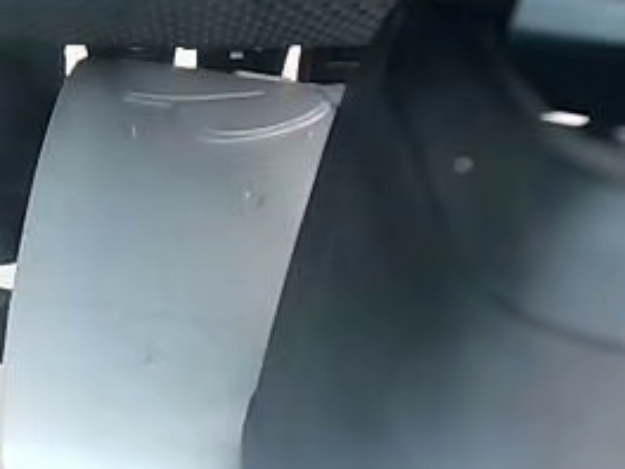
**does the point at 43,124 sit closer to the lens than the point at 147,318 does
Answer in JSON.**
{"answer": false}

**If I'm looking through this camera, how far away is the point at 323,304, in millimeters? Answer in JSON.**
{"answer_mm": 65}

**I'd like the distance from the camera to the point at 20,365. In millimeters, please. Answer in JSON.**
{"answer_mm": 91}

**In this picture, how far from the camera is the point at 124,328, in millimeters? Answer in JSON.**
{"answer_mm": 91}

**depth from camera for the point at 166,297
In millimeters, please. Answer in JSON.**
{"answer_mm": 91}

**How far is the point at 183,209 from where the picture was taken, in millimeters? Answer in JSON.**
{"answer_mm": 95}

